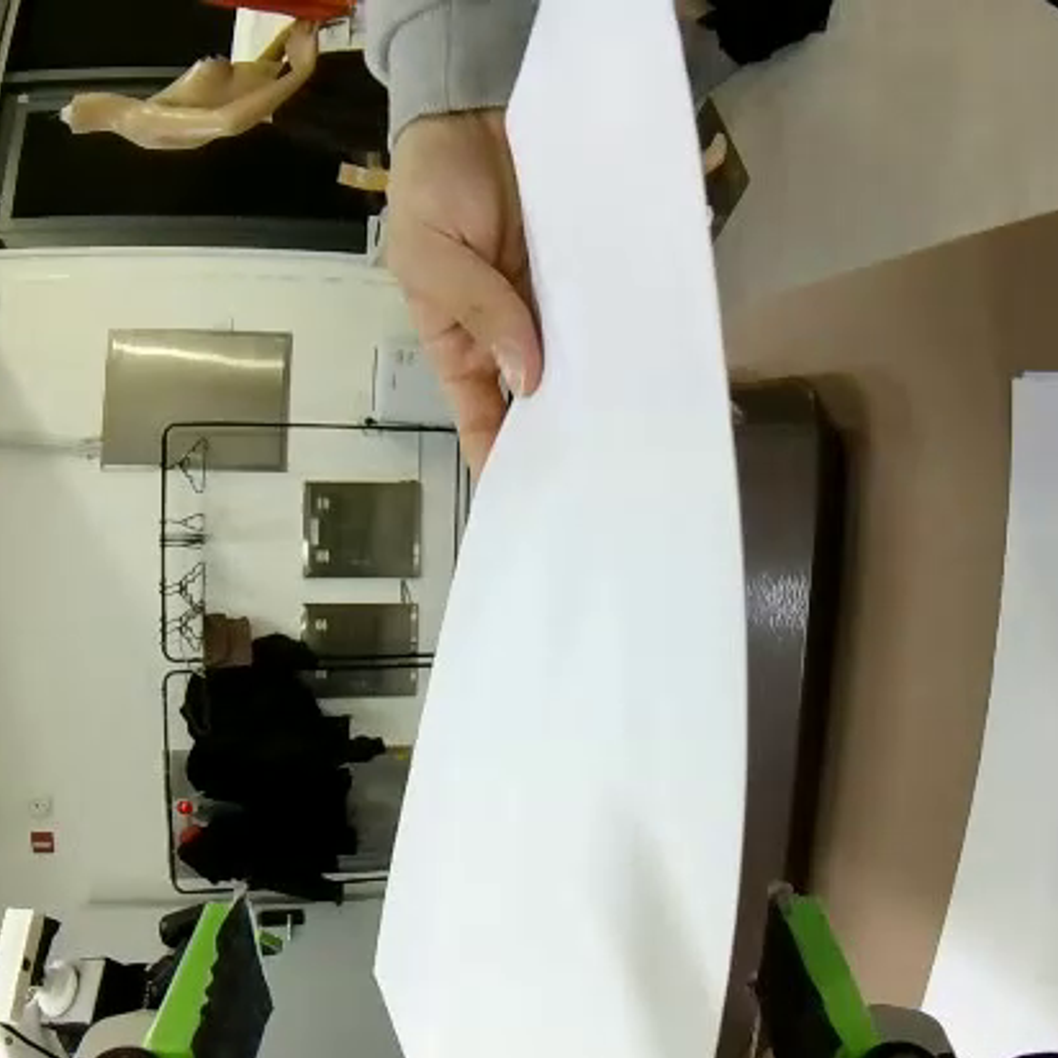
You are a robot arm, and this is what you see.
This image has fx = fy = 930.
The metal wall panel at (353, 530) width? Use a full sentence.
Edge to edge, the metal wall panel at (353, 530) spans 53.1 cm.
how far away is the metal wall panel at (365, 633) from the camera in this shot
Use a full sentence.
The distance from the camera to the metal wall panel at (365, 633) is 425.4 cm.
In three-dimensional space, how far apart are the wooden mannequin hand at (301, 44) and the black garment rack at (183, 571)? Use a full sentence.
Measured in 3D, the distance from the wooden mannequin hand at (301, 44) to the black garment rack at (183, 571) is 269.0 cm.
